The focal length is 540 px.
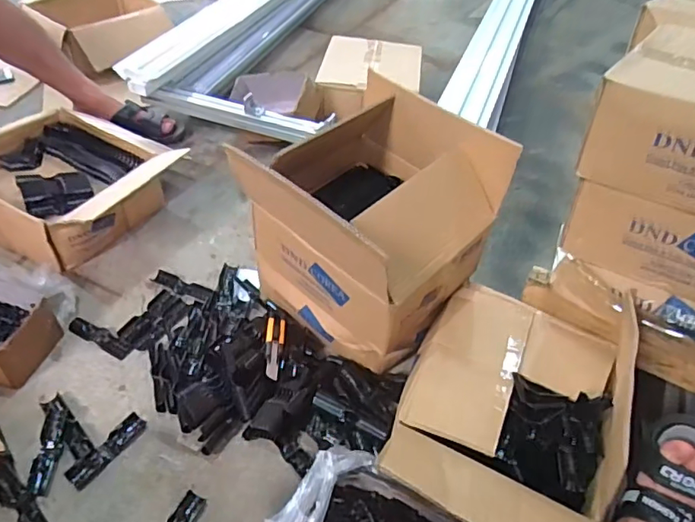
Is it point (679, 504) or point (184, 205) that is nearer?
point (679, 504)

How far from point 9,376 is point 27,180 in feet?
1.53

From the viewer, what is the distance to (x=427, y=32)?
202.2 cm

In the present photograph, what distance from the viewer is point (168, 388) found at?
0.90 metres

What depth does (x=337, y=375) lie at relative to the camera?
0.93 meters

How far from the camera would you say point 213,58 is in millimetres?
1484

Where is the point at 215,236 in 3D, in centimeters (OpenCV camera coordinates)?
(-29.0, -5.4, 119.4)

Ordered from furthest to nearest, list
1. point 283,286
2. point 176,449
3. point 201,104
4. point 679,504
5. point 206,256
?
1. point 201,104
2. point 206,256
3. point 283,286
4. point 176,449
5. point 679,504

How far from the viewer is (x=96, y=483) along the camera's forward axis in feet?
2.65

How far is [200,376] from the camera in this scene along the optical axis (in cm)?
89.6

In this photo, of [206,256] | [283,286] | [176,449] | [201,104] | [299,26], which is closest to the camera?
[176,449]

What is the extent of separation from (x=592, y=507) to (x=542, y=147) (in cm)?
103.1

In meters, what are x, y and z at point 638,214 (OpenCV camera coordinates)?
(0.386, -0.061, 0.722)

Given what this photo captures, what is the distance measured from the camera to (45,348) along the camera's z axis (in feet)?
3.09

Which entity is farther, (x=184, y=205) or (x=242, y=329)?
(x=184, y=205)

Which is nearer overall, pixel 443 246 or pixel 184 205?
pixel 443 246

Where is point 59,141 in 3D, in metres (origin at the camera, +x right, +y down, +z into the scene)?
(-0.677, -0.280, 1.281)

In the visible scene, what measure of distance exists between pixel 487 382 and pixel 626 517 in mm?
240

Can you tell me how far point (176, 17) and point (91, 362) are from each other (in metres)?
1.24

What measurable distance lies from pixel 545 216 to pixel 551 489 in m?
0.75

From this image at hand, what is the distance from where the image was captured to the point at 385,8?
6.932ft

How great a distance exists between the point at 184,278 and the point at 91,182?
0.29m

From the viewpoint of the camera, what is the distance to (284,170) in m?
0.82
